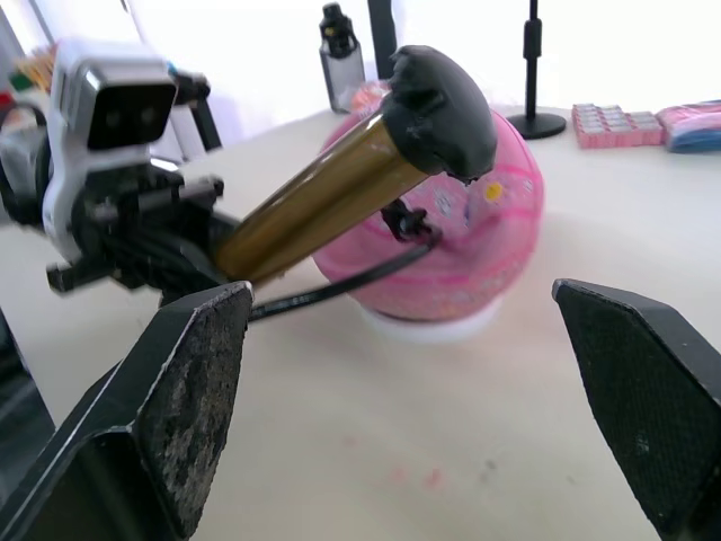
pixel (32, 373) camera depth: 370mm
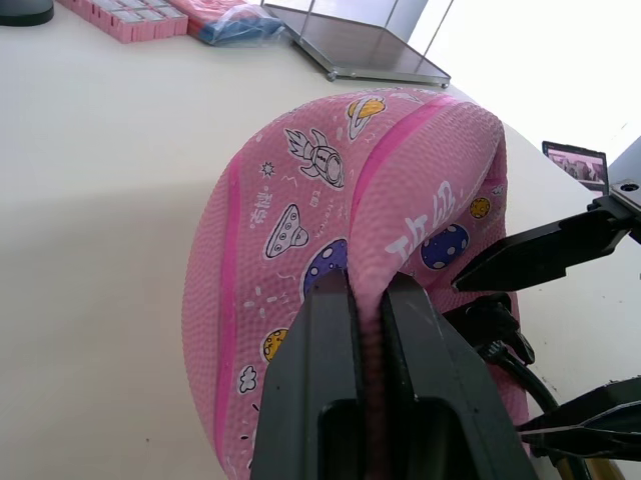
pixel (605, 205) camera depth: 189mm
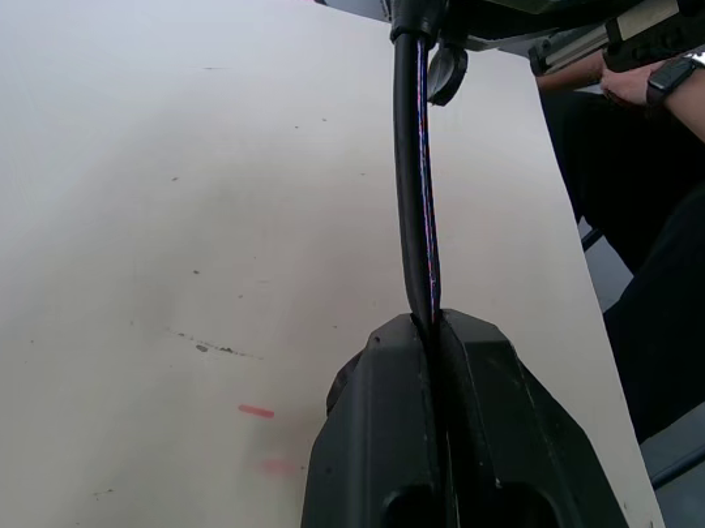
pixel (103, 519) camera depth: 131mm
